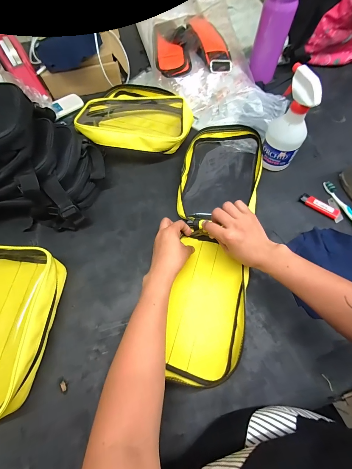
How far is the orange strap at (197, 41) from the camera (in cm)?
60.6
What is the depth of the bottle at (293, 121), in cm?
44.3
